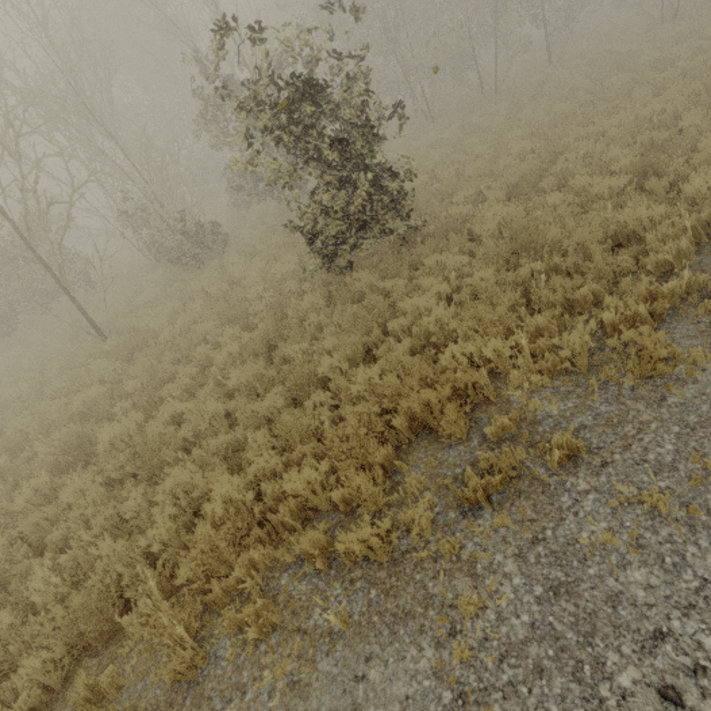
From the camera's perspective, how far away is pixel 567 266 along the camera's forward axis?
6770 mm

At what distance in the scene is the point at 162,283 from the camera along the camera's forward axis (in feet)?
53.2

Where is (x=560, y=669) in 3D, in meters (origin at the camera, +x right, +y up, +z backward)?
(1.40, -2.13, -2.94)

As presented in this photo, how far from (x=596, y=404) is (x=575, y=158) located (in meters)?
8.24

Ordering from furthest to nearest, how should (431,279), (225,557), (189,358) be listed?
1. (189,358)
2. (431,279)
3. (225,557)

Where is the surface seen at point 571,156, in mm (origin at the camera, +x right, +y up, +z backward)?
(5285, 4887, -10130)

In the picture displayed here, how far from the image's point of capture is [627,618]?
2.98 m

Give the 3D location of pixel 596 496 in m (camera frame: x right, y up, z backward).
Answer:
(2.12, -1.23, -3.72)

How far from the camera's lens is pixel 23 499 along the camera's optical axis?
7.05 m

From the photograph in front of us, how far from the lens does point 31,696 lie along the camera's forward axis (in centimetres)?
440

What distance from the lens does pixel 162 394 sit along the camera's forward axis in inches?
340

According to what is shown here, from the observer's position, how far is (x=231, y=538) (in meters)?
4.80

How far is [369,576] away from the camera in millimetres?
4062

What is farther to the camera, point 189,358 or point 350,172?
point 189,358

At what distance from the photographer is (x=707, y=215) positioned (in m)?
5.98

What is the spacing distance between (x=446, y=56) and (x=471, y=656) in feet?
76.8

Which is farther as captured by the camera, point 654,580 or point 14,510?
point 14,510

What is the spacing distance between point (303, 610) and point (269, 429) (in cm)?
317

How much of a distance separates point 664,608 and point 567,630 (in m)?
0.67

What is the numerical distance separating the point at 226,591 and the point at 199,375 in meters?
5.27

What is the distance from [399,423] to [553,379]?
1.91m

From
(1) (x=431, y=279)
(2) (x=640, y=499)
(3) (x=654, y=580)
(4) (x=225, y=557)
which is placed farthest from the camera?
(1) (x=431, y=279)
